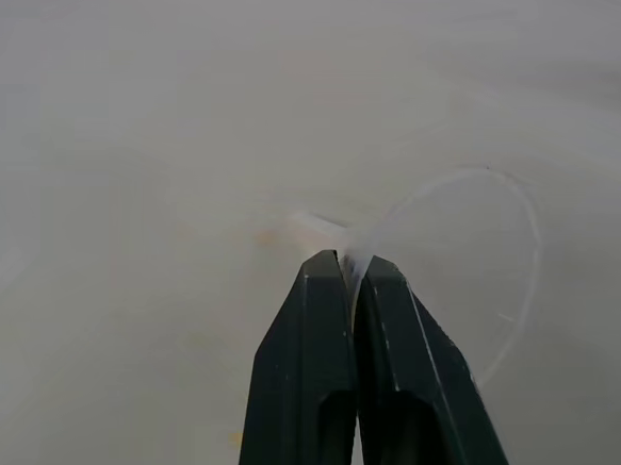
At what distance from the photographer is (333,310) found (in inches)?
2.67

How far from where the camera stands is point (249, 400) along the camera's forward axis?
61mm

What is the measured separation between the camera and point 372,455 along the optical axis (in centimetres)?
6.6

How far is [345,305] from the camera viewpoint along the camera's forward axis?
0.069 m

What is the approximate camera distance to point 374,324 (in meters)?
0.068

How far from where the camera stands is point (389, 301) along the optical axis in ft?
0.233
